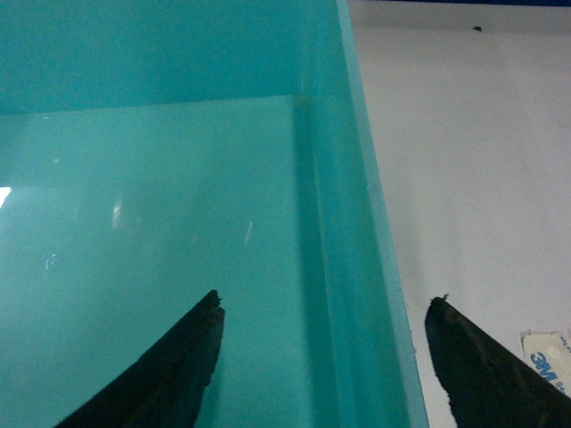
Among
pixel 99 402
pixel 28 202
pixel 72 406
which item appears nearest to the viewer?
pixel 99 402

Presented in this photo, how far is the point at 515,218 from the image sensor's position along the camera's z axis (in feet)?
0.659

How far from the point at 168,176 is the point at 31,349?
11.1 cm

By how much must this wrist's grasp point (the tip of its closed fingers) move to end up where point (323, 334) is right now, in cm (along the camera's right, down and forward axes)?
(0.6, 3.1, 6.8)

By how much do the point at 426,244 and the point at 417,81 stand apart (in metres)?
0.125

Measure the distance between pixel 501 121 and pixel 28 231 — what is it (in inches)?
11.64

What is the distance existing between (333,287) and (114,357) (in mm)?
110

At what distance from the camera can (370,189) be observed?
9.5cm

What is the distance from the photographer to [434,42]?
26.7 centimetres

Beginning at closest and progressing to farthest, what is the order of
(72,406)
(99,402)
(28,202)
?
(99,402), (72,406), (28,202)

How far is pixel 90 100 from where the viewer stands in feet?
0.745

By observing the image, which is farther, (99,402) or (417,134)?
(417,134)

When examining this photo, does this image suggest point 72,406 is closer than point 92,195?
Yes

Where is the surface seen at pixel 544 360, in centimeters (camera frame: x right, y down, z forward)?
(12.0, 6.6, 16.8)

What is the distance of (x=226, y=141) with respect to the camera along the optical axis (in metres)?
0.220

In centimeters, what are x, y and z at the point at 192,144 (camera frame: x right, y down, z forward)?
(-6.1, -4.7, 22.0)

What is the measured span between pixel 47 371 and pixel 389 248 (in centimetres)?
17.3

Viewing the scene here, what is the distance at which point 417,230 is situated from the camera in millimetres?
198

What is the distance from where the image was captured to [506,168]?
0.709 ft

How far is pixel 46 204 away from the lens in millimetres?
207

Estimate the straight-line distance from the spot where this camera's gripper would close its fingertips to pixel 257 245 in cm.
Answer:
9.4

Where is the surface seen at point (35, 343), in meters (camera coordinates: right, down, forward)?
(-0.125, 0.060, 0.174)

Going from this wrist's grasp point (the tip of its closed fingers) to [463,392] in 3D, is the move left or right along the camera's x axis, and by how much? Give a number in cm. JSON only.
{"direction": "right", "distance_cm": 3.0}

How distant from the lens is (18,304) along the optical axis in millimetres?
182

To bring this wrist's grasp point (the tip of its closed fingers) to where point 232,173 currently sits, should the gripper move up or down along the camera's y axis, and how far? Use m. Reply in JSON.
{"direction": "up", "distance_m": 0.051}

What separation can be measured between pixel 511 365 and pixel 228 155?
0.179 metres
